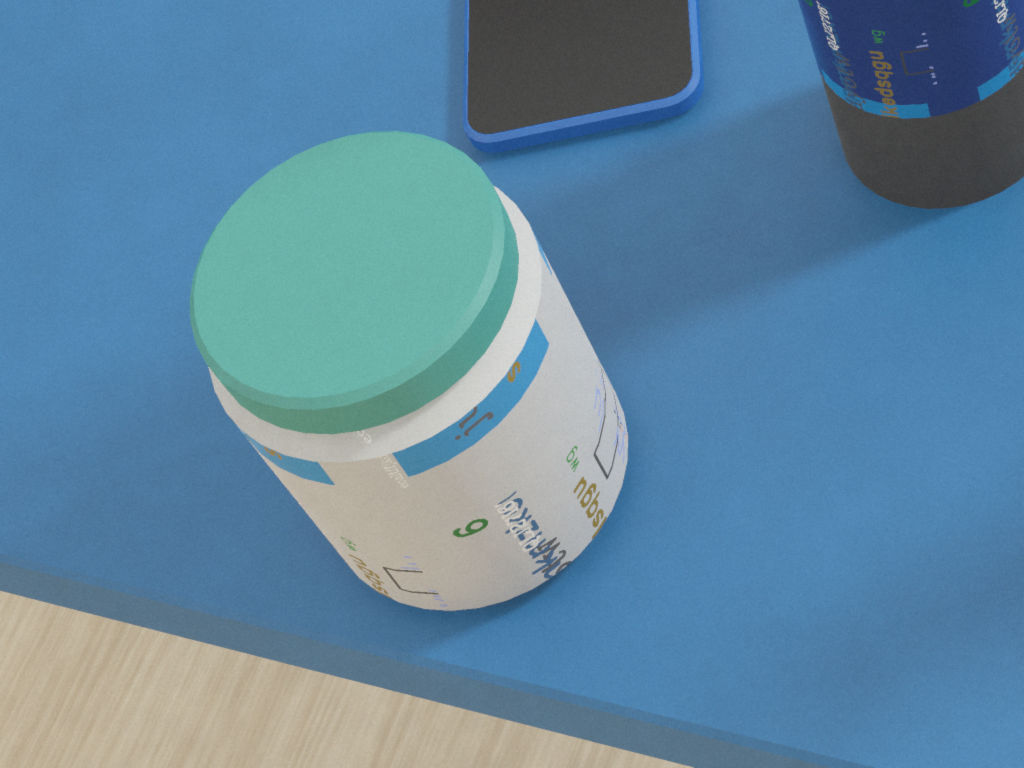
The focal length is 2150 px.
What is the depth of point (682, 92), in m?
0.629
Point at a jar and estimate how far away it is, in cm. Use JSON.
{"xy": [411, 369], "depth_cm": 48.3}
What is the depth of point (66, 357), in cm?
65.9
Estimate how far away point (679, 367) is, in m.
0.587
